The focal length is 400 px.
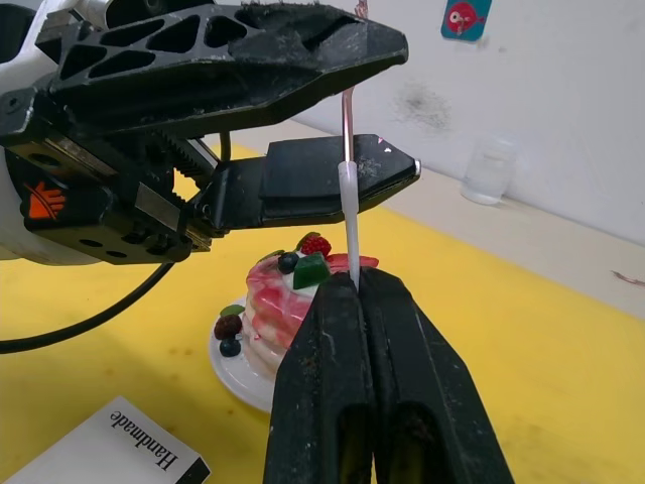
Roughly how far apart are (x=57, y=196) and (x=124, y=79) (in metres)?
0.043

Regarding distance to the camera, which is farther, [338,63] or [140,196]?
[140,196]

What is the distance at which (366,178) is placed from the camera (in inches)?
4.88

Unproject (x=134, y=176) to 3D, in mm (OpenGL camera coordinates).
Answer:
(-52, 17, -110)

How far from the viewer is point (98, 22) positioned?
112 millimetres

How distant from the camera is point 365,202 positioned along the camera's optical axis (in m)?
0.128

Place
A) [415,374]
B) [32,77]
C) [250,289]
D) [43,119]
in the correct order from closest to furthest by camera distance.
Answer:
[415,374] < [43,119] < [32,77] < [250,289]

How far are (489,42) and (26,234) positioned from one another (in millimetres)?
724

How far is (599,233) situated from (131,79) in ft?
2.327

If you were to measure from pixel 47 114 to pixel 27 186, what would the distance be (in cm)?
3.5

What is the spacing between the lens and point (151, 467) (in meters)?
0.195

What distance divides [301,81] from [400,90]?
743 millimetres

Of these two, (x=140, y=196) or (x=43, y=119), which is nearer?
(x=43, y=119)

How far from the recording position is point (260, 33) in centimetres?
7.8

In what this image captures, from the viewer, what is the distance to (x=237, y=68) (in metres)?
0.077

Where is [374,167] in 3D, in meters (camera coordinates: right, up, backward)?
(0.016, 0.022, -0.122)

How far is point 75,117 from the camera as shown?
0.091 metres

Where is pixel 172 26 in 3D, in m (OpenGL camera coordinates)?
(-0.031, 0.044, -0.082)

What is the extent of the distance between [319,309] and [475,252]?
43.2 centimetres

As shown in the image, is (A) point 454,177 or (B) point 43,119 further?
(A) point 454,177

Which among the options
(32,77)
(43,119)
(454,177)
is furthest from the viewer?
(454,177)

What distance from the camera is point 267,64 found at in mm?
76

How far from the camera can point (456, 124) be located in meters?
0.715
